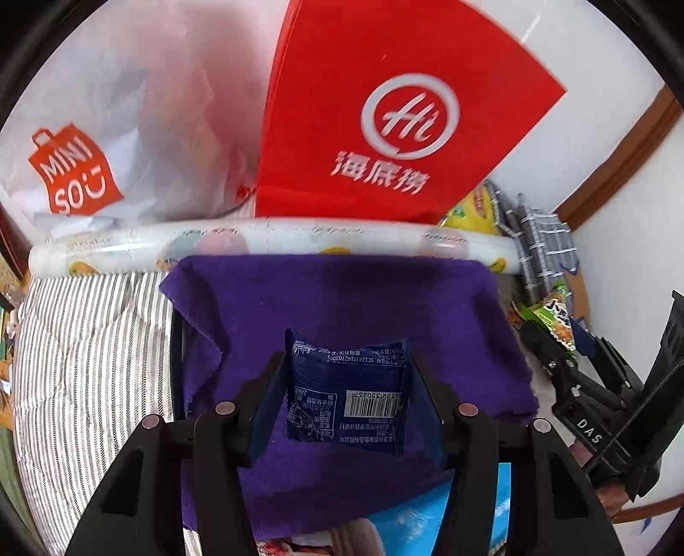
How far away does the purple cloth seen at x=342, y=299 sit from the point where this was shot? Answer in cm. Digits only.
24.8
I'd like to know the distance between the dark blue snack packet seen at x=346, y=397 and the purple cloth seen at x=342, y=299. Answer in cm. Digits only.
15.1
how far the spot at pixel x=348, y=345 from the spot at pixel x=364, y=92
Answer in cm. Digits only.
21.0
